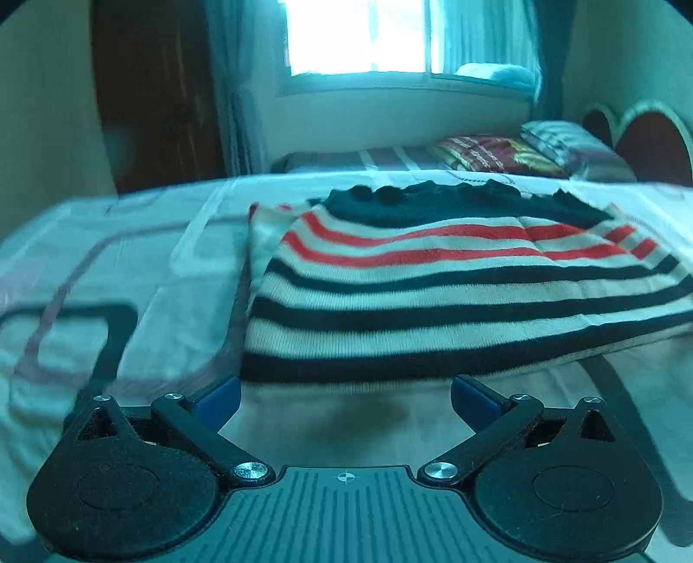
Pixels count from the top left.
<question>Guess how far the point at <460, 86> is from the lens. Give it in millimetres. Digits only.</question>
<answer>1506</answer>
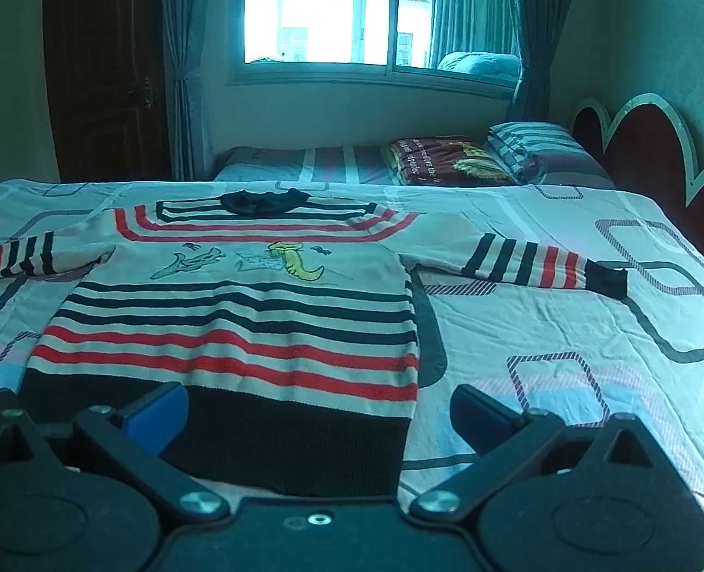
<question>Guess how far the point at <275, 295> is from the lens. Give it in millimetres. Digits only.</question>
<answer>487</answer>
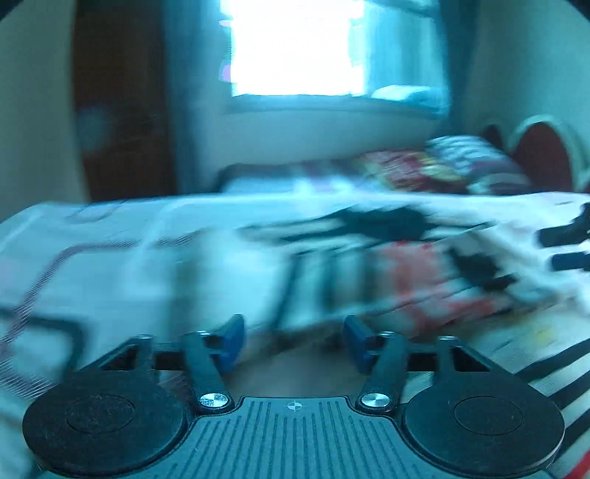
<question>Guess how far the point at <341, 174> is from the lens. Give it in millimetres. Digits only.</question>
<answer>1518</answer>
